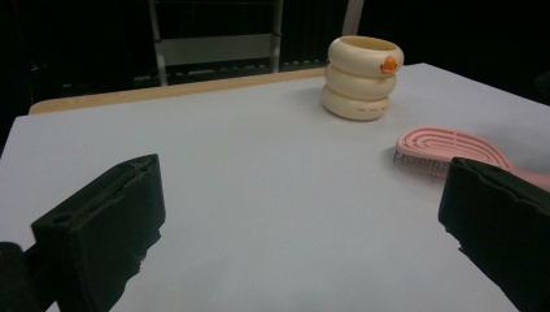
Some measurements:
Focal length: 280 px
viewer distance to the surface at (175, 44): 1650 millimeters
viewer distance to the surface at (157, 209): 83 millimeters
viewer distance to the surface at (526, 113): 479 millimeters
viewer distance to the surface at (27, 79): 1260 millimeters
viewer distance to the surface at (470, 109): 477 millimeters
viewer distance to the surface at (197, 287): 190 millimeters
